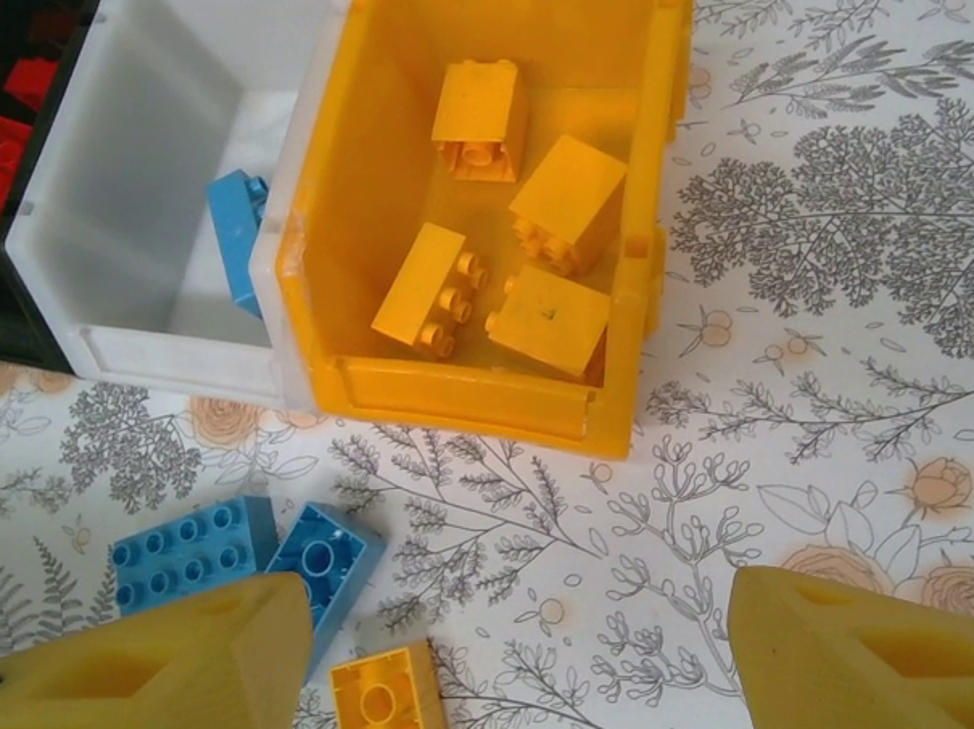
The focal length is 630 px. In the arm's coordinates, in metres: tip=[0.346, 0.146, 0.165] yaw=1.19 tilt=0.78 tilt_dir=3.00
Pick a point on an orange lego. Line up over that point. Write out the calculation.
Orange lego: pixel (387, 694)
Spot straight below the gripper: (611, 578)
Offset right in the picture ≈ -0.080 m
Offset up in the picture ≈ -0.039 m
Picture right, in the arm's axes = (cos(yaw), sin(yaw)) = (cos(1.19), sin(1.19)) = (0.372, 0.928)
Picture up, in the arm's axes = (-sin(yaw), cos(yaw)) = (-0.928, 0.372)
Move = offset right · picture right + offset up · picture up = -0.080 · (0.372, 0.928) + (-0.039) · (-0.928, 0.372) = (0.006, -0.089) m
Target = tip + move = (0.346, 0.146) + (0.006, -0.089) = (0.352, 0.057) m
Length of the move = √(0.006² + (-0.089)²) = 0.089 m
Already lined up (within 0.02 m)? 0.089 ≥ 0.02, so no
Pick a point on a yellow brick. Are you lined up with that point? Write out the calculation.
Yellow brick: pixel (565, 208)
Spot straight below the gripper: (611, 578)
Offset right in the picture ≈ -0.005 m
Offset up in the picture ≈ 0.134 m
Picture right, in the arm's axes = (cos(yaw), sin(yaw)) = (cos(1.19), sin(1.19)) = (0.372, 0.928)
Picture up, in the arm's axes = (-sin(yaw), cos(yaw)) = (-0.928, 0.372)
Move = offset right · picture right + offset up · picture up = -0.005 · (0.372, 0.928) + 0.134 · (-0.928, 0.372) = (-0.126, 0.045) m
Target = tip + move = (0.346, 0.146) + (-0.126, 0.045) = (0.220, 0.191) m
Length of the move = √((-0.126)² + 0.045²) = 0.134 m
Lined up (within 0.02 m)? 0.134 ≥ 0.02, so no
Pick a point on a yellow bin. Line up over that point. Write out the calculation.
Yellow bin: pixel (598, 42)
Spot straight below the gripper: (611, 578)
Offset right in the picture ≈ 0.012 m, after correcting for the viewing angle (in raw pixels, the point is left of the landing spot)
Offset up in the picture ≈ 0.209 m
Picture right, in the arm's axes = (cos(yaw), sin(yaw)) = (cos(1.19), sin(1.19)) = (0.372, 0.928)
Picture up, in the arm's axes = (-sin(yaw), cos(yaw)) = (-0.928, 0.372)
Move = offset right · picture right + offset up · picture up = 0.012 · (0.372, 0.928) + 0.209 · (-0.928, 0.372) = (-0.189, 0.089) m
Target = tip + move = (0.346, 0.146) + (-0.189, 0.089) = (0.157, 0.235) m
Length of the move = √((-0.189)² + 0.089²) = 0.209 m
Already lined up (within 0.02 m)? 0.209 ≥ 0.02, so no
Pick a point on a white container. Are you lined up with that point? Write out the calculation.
White container: pixel (182, 95)
Spot straight below the gripper: (611, 578)
Offset right in the picture ≈ -0.185 m
Offset up in the picture ≈ 0.221 m
Picture right, in the arm's axes = (cos(yaw), sin(yaw)) = (cos(1.19), sin(1.19)) = (0.372, 0.928)
Picture up, in the arm's axes = (-sin(yaw), cos(yaw)) = (-0.928, 0.372)
Move = offset right · picture right + offset up · picture up = -0.185 · (0.372, 0.928) + 0.221 · (-0.928, 0.372) = (-0.274, -0.089) m
Target = tip + move = (0.346, 0.146) + (-0.274, -0.089) = (0.072, 0.057) m
Length of the move = √((-0.274)² + (-0.089)²) = 0.288 m
Lined up (within 0.02 m)? 0.288 ≥ 0.02, so no
